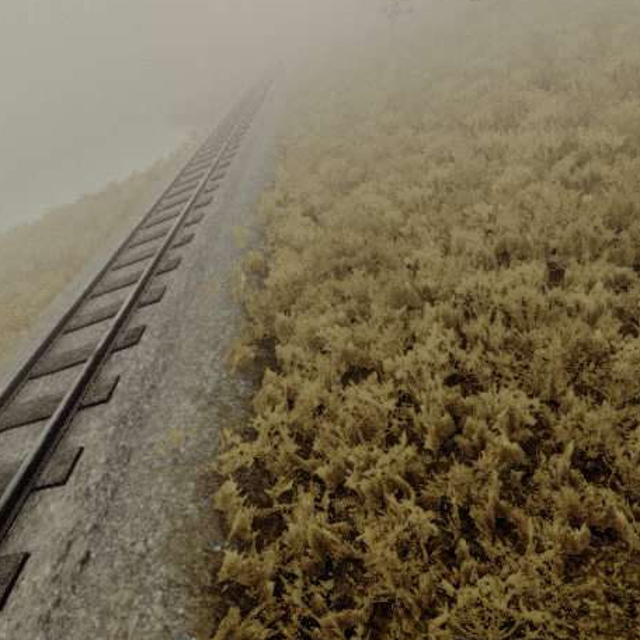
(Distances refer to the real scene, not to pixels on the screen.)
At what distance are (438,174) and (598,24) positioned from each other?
8.61 m

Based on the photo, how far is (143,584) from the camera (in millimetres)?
3374

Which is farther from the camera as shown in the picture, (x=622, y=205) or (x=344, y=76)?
(x=344, y=76)

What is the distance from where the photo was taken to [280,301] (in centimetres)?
709

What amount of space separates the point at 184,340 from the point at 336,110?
43.2 ft

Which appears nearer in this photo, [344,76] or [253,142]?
[253,142]

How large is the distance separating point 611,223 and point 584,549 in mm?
3971

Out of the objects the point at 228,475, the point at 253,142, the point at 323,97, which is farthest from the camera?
the point at 323,97

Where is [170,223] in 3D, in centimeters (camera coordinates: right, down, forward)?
(-388, -246, 1138)

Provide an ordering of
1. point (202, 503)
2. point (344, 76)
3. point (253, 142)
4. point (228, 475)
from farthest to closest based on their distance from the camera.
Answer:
point (344, 76) → point (253, 142) → point (228, 475) → point (202, 503)

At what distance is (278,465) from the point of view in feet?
13.9

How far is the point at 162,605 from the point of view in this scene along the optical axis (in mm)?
3232

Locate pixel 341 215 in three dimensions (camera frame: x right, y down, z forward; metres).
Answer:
(0.38, -2.01, 8.84)

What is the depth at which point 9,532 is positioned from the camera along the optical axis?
4.11 metres

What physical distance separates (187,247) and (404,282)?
17.2 ft

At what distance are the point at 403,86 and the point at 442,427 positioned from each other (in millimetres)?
14011

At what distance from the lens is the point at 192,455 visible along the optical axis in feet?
14.5

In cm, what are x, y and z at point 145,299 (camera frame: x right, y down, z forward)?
(-306, -35, 761)

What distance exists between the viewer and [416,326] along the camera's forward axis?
205 inches

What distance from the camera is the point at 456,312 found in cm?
522

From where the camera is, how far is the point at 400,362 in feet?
14.6

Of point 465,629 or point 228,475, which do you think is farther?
point 228,475
